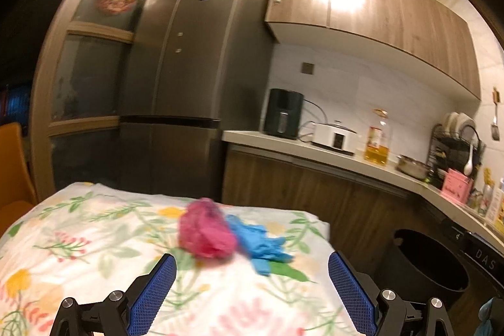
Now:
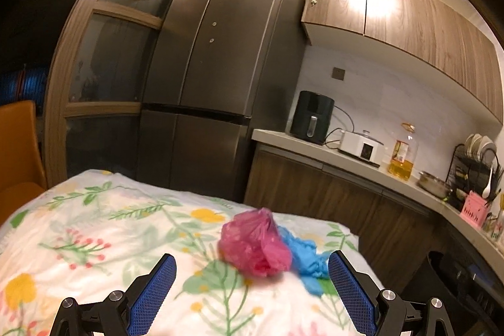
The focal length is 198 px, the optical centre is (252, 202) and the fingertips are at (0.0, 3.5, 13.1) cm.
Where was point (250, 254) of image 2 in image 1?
[199, 239]
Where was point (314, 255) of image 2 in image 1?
[263, 238]
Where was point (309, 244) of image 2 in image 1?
[257, 228]
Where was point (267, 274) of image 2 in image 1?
[215, 255]
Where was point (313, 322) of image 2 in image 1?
[257, 298]
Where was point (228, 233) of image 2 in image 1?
[182, 223]
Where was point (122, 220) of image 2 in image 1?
[100, 222]
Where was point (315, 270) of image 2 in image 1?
[265, 252]
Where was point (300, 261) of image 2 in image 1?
[247, 244]
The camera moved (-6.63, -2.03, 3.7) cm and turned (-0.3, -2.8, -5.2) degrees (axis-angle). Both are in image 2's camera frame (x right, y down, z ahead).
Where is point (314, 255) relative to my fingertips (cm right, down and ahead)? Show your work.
Same point in image 1: (263, 238)
Lens distortion: too large to triangulate
Depth by eye ≈ 28.1 cm
Right of the camera ≈ 9.4 cm
Down from the camera ≈ 8.1 cm
From the fingertips = (right, down, depth) - fingertips = (9.4, 8.1, 28.1) - (0.0, 3.5, 13.1) = (9.4, 4.6, 15.0) cm
Is that point where the fingertips would close? no
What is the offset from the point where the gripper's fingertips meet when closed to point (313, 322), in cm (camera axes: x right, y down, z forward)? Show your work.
Same point in image 1: (257, 298)
Lens distortion: too large to triangulate
Depth by eye ≈ 19.6 cm
Right of the camera ≈ 7.3 cm
Down from the camera ≈ 14.4 cm
From the fingertips = (right, down, depth) - fingertips = (7.3, 14.4, 19.6) - (0.0, 3.5, 13.1) = (7.3, 10.9, 6.5) cm
Is that point where the fingertips would close? no
